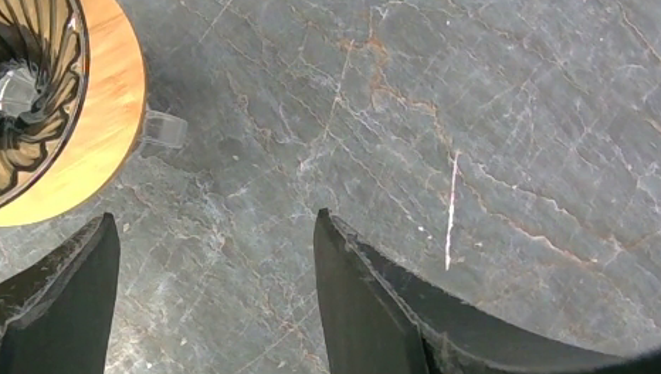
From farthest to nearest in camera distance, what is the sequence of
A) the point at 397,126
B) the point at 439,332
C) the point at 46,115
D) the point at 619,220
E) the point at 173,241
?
the point at 619,220 → the point at 397,126 → the point at 173,241 → the point at 46,115 → the point at 439,332

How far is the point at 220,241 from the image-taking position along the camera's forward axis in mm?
350

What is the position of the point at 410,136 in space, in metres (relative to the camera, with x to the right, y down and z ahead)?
(0.045, -0.030, 0.370)

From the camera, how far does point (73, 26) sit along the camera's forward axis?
7.53 inches

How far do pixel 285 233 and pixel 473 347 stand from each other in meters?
0.285

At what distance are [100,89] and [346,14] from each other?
16.8 centimetres

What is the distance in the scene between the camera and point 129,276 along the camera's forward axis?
0.341 meters

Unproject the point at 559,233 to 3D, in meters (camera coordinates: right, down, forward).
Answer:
(0.131, 0.026, 0.387)

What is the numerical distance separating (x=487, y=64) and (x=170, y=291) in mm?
228

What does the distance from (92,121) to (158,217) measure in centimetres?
10.7

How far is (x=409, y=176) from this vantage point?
0.370 meters

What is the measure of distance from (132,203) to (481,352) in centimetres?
29.7

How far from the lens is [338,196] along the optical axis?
36.3 centimetres

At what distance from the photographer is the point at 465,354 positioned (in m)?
0.070

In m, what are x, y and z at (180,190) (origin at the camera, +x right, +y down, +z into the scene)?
(-0.087, 0.002, 0.346)

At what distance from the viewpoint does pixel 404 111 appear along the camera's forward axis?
1.213ft

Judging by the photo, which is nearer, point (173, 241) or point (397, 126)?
point (173, 241)

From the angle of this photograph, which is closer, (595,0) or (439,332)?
(439,332)

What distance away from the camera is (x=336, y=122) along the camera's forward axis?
1.189 ft

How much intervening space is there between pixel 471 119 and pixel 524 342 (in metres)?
0.307

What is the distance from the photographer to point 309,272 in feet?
1.181

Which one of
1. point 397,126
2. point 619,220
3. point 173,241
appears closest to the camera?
point 173,241
